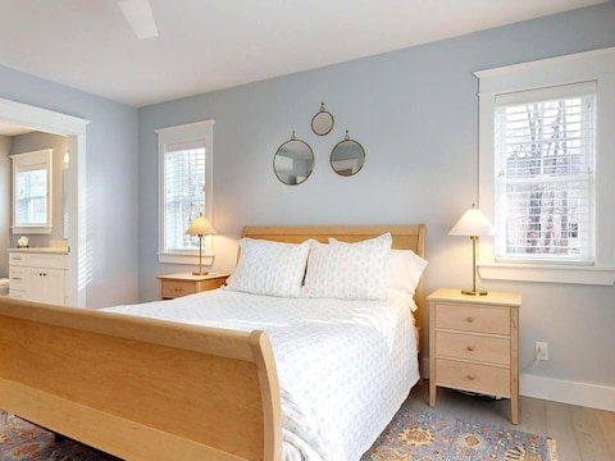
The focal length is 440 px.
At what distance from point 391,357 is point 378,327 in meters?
0.19

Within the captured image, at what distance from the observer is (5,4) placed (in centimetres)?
257

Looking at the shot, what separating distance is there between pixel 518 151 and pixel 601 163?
472 millimetres

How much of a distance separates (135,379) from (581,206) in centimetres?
286

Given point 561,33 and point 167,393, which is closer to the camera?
point 167,393

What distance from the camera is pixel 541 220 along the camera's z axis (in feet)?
10.3

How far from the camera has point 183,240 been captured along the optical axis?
461 centimetres

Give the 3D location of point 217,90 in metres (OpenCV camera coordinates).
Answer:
(-0.90, -1.39, 4.33)

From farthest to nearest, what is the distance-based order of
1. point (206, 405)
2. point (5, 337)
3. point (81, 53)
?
1. point (81, 53)
2. point (5, 337)
3. point (206, 405)

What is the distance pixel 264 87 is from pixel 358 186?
4.35 ft

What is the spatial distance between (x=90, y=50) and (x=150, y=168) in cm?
165

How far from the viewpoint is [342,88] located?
3.73m

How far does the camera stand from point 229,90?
14.0 feet

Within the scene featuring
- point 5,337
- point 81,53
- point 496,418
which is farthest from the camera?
point 81,53

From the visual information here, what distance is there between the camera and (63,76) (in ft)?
12.5

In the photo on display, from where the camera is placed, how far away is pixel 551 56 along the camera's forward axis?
10.0 ft

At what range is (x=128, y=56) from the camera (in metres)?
3.44

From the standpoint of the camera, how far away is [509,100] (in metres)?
3.18

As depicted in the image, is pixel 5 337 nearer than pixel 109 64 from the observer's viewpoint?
Yes

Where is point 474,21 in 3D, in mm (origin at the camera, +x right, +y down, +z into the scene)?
(1104, -1397, 3078)

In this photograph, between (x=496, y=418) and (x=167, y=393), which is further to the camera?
(x=496, y=418)

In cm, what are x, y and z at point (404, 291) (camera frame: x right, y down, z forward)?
(66, 42, 315)

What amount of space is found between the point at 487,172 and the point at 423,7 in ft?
3.86
